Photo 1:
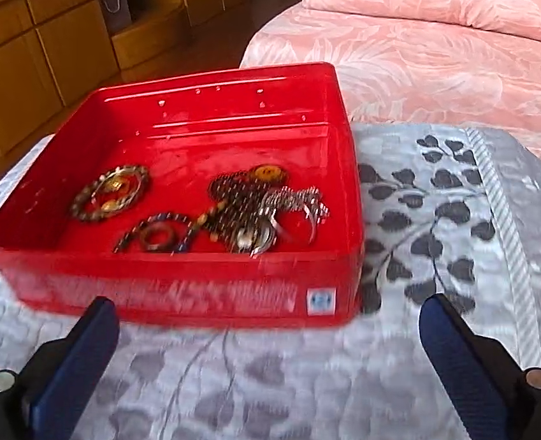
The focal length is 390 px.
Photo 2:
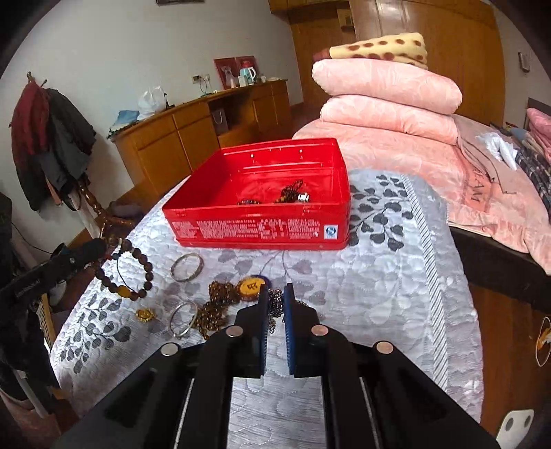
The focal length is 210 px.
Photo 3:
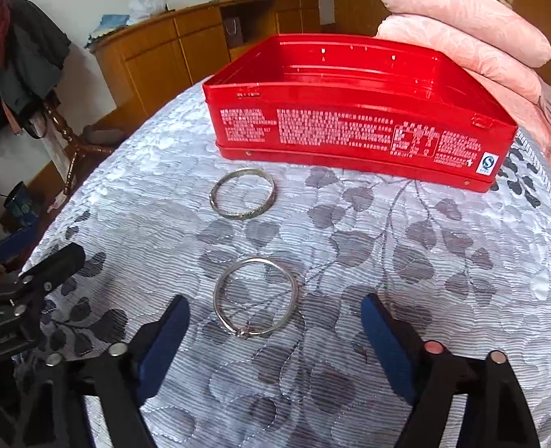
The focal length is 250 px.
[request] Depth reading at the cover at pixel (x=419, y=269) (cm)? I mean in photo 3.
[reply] 13.1 centimeters
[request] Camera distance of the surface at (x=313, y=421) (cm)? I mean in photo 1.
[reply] 18.5 centimeters
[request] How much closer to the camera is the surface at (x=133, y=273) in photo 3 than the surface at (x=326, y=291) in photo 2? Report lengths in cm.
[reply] 6.1 centimeters
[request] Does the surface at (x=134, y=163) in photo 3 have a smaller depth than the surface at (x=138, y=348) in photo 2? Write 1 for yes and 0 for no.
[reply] 0
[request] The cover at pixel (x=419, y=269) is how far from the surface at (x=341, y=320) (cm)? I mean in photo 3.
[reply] 5.7 centimeters
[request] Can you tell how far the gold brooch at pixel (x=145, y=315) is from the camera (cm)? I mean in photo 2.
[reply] 21.2 centimeters
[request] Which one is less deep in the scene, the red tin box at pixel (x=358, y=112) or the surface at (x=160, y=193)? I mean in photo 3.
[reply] The red tin box at pixel (x=358, y=112)
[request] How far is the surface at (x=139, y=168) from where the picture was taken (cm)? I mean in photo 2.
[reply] 131.1 centimeters
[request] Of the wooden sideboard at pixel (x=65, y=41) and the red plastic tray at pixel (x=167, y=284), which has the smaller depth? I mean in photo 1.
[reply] The red plastic tray
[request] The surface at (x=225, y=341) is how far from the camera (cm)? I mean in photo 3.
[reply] 11.9 centimeters
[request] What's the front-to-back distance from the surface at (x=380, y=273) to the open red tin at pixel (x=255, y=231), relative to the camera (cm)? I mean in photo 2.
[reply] 3.9 centimeters
